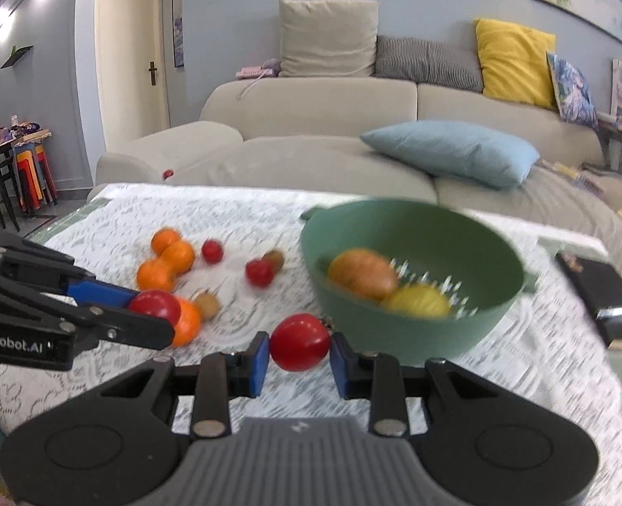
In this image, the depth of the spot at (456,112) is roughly 1.085 metres.
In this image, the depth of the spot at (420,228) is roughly 0.334 metres.
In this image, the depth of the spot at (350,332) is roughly 0.218 metres.
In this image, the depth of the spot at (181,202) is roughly 0.585 metres.
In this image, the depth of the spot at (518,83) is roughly 0.966 metres.
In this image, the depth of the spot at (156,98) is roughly 2.531 metres.
